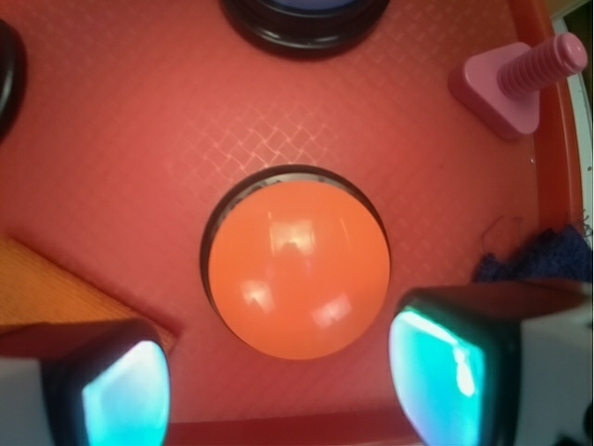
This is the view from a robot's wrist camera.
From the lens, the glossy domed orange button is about 11.8 cm away.
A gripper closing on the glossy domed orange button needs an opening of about 7.1 cm.
